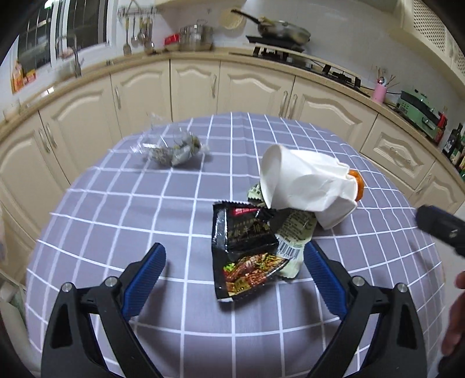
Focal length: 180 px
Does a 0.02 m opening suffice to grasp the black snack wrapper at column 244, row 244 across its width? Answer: no
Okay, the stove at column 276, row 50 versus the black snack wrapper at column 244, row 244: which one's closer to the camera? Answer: the black snack wrapper
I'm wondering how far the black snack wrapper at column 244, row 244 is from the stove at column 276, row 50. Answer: approximately 1.050 m
